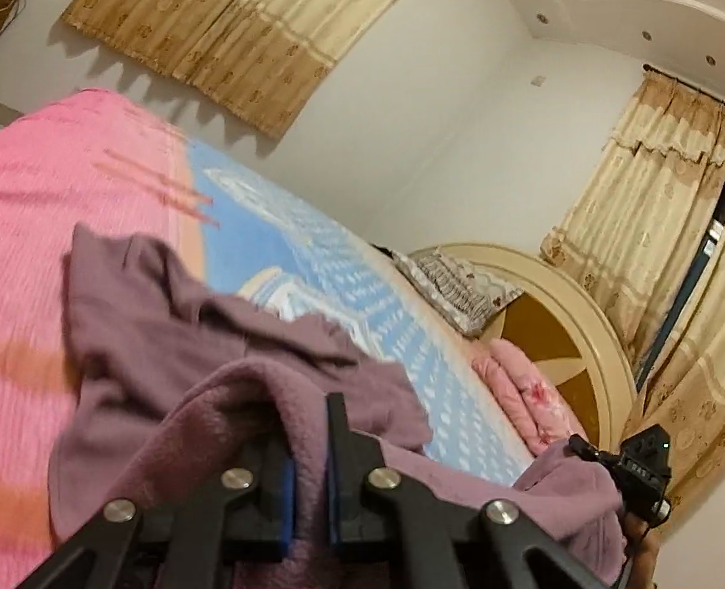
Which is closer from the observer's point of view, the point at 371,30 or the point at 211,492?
the point at 211,492

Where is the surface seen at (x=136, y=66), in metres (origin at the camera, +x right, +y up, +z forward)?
(-1.077, 1.171, 1.399)

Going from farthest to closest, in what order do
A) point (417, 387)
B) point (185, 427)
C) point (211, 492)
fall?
point (417, 387), point (185, 427), point (211, 492)

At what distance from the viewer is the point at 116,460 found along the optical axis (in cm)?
18.0

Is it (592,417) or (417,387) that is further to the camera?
(592,417)

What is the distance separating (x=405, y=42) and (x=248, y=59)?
38.49 inches

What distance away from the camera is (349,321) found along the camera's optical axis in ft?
2.458

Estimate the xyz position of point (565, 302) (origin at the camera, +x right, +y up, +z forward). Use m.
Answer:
(0.842, -0.027, 1.410)

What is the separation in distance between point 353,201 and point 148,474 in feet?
8.035

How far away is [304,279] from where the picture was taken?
76.4 centimetres

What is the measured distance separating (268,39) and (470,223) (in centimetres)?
148.8

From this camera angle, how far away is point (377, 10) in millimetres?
1736

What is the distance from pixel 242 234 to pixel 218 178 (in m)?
0.312

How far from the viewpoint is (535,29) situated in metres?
2.065

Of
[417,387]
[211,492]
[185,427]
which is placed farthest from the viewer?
[417,387]

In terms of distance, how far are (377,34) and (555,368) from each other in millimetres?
1980

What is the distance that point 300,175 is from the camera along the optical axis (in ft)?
7.207

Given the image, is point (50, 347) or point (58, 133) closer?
point (50, 347)

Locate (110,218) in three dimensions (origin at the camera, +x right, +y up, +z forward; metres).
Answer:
(-0.317, 0.102, 0.401)

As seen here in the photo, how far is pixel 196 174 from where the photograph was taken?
2.717 ft

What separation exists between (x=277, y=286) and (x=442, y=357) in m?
0.578

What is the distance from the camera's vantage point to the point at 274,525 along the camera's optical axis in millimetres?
67

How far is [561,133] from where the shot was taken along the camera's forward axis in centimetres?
184.7
